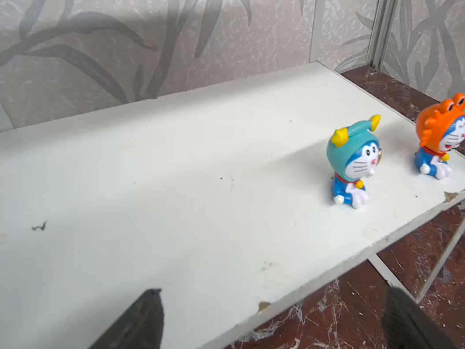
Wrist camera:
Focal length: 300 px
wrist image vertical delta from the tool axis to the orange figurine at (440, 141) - up by 0.5 cm
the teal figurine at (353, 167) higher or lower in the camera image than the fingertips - higher
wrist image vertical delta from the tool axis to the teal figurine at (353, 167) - up by 0.4 cm
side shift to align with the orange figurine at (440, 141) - right by 10.3 cm
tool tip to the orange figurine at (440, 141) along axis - 9.6 cm
